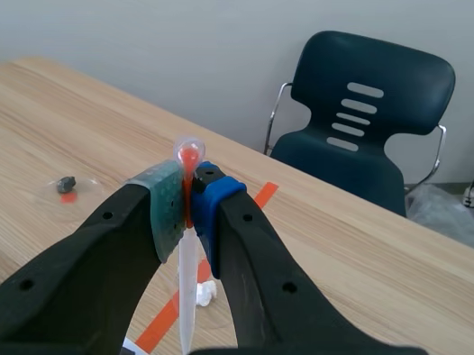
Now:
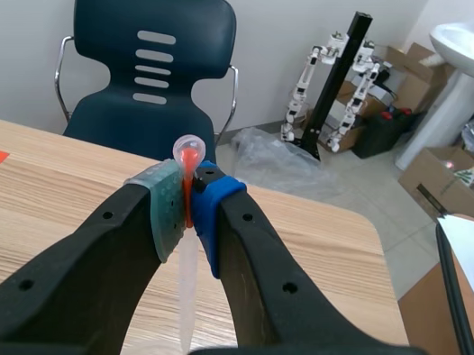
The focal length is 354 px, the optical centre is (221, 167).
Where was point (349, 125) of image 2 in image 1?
out of view
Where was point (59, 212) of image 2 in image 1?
[320, 243]
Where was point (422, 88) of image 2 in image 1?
out of view
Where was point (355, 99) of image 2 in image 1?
out of view
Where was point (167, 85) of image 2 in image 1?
[362, 133]
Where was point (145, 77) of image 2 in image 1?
[343, 124]
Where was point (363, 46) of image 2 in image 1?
out of view
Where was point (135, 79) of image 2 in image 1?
[333, 125]
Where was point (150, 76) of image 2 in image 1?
[348, 123]
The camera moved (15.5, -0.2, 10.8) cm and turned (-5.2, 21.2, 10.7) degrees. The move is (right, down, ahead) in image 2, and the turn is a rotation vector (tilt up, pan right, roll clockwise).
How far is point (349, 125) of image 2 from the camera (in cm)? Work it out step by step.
Match in image 1: out of view, so can't triangulate
Depth by eye ≈ 173.0 cm
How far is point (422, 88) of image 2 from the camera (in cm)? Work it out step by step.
Match in image 1: out of view, so can't triangulate
Depth by eye ≈ 185.6 cm
